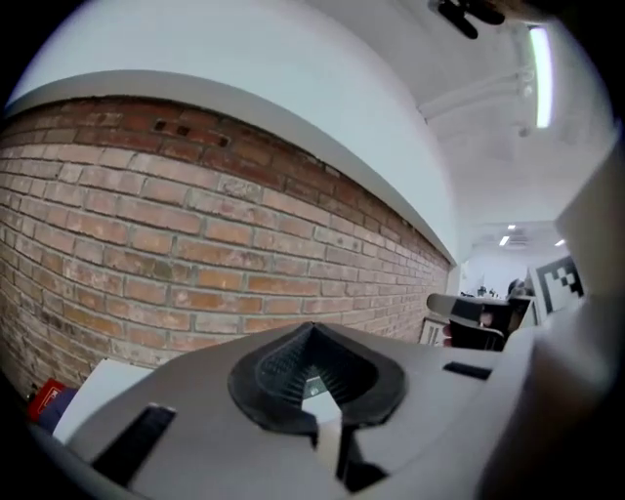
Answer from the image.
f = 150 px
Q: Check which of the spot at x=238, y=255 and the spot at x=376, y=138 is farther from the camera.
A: Of the spot at x=238, y=255 and the spot at x=376, y=138, the one sitting further away is the spot at x=376, y=138.
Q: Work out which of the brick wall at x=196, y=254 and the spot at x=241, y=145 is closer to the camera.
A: For the brick wall at x=196, y=254 versus the spot at x=241, y=145, closer to the camera is the brick wall at x=196, y=254.
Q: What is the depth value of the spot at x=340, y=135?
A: Measured from the camera, the spot at x=340, y=135 is 34.6 cm away.
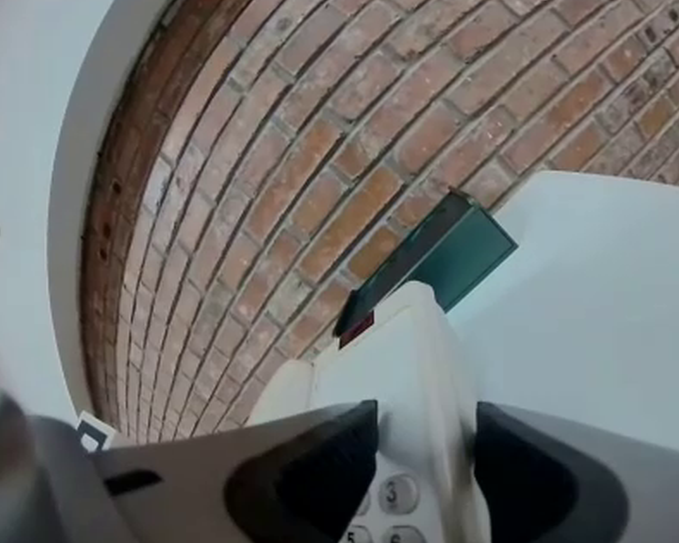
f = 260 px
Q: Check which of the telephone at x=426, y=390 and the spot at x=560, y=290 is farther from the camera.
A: Of the telephone at x=426, y=390 and the spot at x=560, y=290, the one sitting further away is the spot at x=560, y=290.
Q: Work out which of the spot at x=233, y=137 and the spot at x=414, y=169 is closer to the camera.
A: For the spot at x=233, y=137 versus the spot at x=414, y=169, closer to the camera is the spot at x=414, y=169.
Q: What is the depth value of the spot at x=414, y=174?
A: Measured from the camera, the spot at x=414, y=174 is 36.9 cm away.
